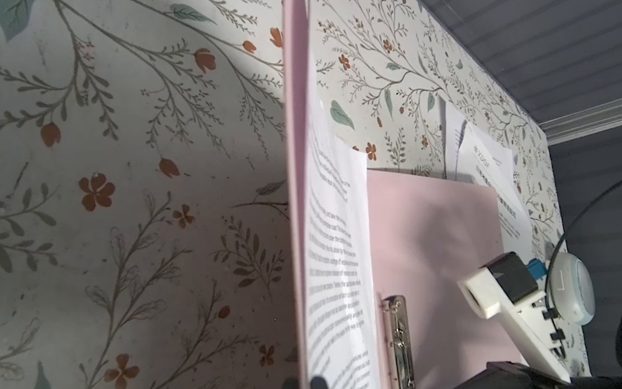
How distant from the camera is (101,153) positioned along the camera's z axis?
0.611ft

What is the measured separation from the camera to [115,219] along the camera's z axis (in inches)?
7.30

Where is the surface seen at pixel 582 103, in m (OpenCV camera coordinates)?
(0.558, -0.177, 0.791)

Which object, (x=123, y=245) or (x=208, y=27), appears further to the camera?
(x=208, y=27)

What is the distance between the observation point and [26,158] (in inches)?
6.47

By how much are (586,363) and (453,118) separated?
1.657 ft

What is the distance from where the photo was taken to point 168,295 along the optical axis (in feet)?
0.645

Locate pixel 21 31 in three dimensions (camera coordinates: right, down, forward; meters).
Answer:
(-0.135, -0.071, 0.172)

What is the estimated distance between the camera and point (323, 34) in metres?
0.336

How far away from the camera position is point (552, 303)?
0.620m

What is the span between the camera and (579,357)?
0.660 metres

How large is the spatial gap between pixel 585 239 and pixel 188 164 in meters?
0.859

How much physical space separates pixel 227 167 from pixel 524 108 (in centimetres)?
78.7

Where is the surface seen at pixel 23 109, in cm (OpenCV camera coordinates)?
(-12.9, -3.6, 16.7)

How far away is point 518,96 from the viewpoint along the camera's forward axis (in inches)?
30.57

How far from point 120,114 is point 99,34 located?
0.137 feet

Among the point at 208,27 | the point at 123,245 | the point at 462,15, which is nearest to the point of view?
the point at 123,245

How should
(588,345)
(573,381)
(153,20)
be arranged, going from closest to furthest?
(153,20)
(573,381)
(588,345)

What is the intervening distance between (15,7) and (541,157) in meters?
0.828

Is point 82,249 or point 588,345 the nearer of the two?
point 82,249

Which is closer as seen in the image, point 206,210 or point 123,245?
point 123,245

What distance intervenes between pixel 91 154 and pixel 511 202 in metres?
0.563

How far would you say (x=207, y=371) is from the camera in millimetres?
204
